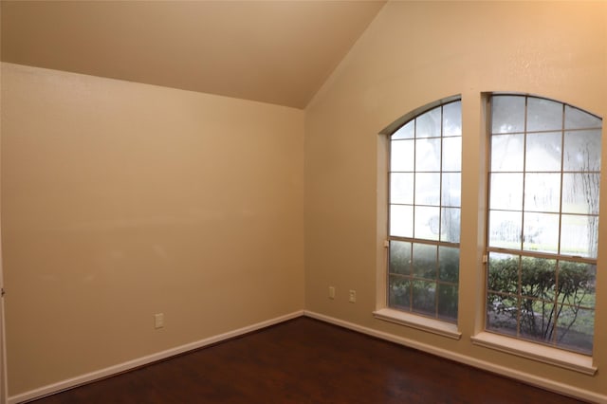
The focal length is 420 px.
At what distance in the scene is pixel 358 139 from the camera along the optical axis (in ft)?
13.5

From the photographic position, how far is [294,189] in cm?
462

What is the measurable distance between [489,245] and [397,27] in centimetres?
206

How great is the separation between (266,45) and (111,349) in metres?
2.79

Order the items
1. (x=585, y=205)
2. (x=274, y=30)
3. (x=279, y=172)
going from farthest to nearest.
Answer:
(x=279, y=172) → (x=274, y=30) → (x=585, y=205)

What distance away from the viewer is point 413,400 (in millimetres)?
2893

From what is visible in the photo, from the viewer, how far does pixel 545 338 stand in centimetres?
318

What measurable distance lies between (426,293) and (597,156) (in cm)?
176

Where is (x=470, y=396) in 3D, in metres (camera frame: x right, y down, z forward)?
(1.17, 1.37, 2.92)

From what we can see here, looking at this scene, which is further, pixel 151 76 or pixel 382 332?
pixel 382 332

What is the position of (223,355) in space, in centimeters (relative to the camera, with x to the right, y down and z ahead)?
(-70, 135, 366)

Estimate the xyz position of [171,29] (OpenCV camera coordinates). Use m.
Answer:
(-0.98, -1.27, 3.08)

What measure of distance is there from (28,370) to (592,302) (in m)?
3.97

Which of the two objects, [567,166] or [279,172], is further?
[279,172]

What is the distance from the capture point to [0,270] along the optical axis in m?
2.58

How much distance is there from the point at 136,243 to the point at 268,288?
153 cm

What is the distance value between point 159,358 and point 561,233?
10.9 ft

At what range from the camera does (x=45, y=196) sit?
2.93m

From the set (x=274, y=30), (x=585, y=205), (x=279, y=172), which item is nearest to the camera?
(x=585, y=205)

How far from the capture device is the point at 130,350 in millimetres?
3367

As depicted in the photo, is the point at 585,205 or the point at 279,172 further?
the point at 279,172

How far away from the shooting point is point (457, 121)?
3.57 meters

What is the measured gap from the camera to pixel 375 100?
3.95 meters
